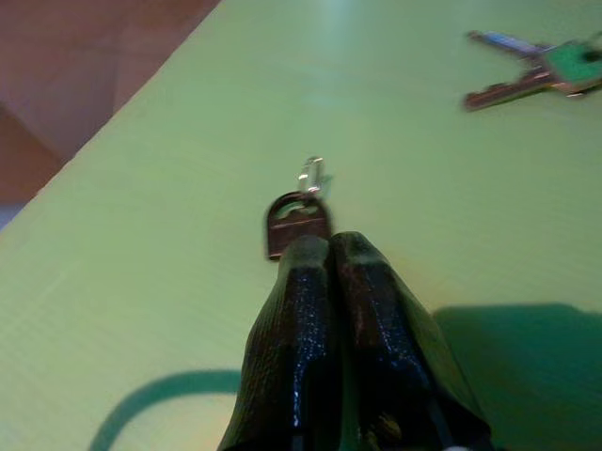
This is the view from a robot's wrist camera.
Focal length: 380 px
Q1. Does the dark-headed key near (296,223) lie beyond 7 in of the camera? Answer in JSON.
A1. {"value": false}

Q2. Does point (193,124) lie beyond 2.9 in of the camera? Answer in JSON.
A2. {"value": true}

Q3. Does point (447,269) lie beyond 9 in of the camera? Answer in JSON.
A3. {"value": false}

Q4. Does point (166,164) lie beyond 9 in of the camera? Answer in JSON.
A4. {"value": false}

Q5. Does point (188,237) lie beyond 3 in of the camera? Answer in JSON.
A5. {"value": true}

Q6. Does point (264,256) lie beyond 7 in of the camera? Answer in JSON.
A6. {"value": false}

